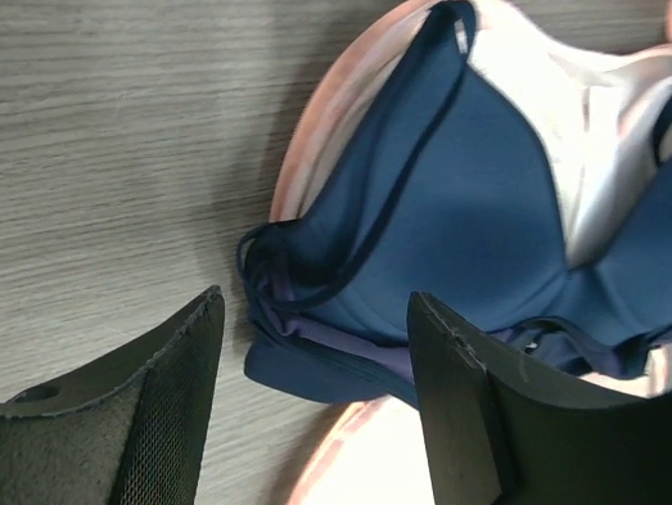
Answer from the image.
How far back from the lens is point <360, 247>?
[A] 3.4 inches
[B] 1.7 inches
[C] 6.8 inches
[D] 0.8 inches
[C]
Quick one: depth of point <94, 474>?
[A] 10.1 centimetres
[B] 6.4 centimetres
[B]
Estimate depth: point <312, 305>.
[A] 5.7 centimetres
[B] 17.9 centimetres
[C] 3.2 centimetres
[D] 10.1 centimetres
[B]
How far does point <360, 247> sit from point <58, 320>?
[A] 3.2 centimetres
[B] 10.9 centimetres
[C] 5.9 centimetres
[B]
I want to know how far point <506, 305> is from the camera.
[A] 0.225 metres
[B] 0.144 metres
[A]
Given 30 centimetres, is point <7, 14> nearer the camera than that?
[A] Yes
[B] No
[A]
